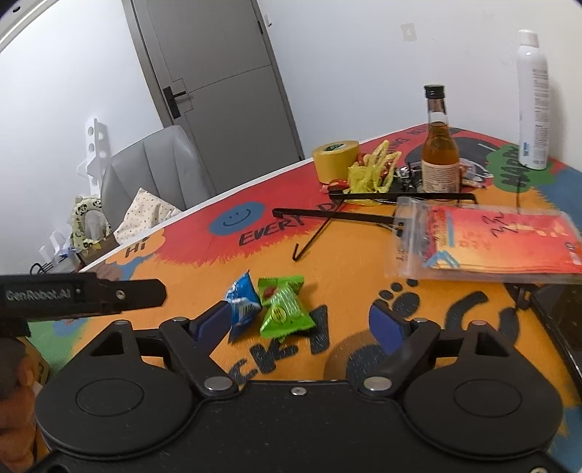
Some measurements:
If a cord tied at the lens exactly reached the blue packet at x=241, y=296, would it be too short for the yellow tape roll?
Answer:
yes
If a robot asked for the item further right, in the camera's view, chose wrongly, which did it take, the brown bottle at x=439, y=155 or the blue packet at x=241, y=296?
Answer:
the blue packet
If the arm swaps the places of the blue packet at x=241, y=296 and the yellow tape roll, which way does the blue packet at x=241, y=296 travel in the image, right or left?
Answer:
right
